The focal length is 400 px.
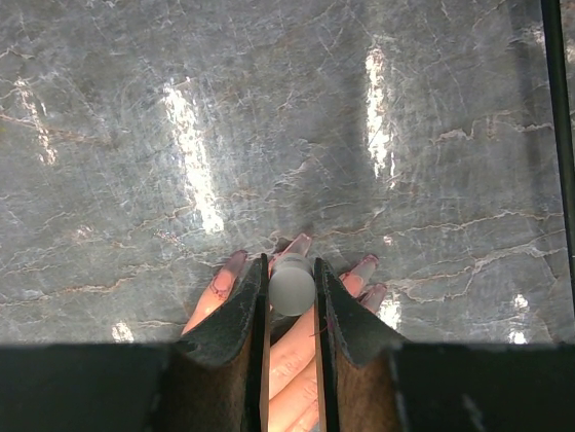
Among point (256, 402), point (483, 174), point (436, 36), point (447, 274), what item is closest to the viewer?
point (256, 402)

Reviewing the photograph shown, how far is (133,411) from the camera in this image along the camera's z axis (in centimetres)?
3.2

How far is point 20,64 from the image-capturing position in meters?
0.158

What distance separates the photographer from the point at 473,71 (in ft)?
0.475

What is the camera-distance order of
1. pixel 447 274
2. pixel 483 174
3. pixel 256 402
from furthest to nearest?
pixel 447 274, pixel 483 174, pixel 256 402

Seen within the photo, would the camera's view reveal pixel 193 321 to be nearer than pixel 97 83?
No

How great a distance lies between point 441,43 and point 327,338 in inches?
4.54

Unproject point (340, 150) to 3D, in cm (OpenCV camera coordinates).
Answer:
(2.2, -2.6, 16.3)

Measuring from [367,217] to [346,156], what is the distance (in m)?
0.029

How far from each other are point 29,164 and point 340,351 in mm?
169

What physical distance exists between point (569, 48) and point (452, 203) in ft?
0.226

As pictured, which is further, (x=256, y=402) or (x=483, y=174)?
(x=483, y=174)

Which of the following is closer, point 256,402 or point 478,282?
point 256,402

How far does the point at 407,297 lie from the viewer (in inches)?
7.58

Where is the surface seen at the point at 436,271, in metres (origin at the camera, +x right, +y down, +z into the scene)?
(0.069, 0.025, 0.184)

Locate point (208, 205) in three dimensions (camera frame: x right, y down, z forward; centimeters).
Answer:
(-3.4, -0.5, 17.9)

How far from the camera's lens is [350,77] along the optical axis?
0.149 m

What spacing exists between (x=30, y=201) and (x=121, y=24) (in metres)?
0.093

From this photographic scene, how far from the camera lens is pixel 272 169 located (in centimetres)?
16.9

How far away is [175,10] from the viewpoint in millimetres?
144

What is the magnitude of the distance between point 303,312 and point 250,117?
0.079 metres

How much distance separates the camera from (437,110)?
15.2 cm

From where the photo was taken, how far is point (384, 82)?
14.9cm
